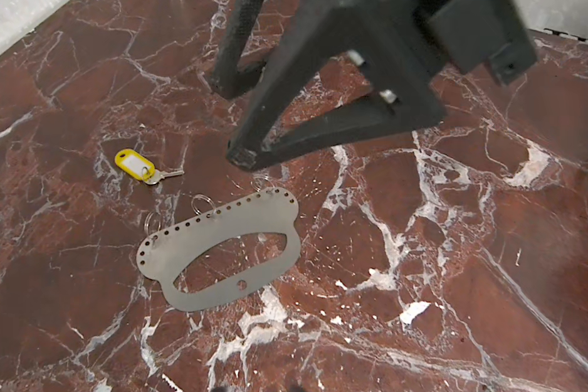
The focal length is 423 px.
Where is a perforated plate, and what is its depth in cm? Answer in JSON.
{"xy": [205, 234], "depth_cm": 38.1}
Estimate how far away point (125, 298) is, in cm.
35.1
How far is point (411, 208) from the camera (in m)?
0.39
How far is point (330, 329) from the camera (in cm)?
32.9
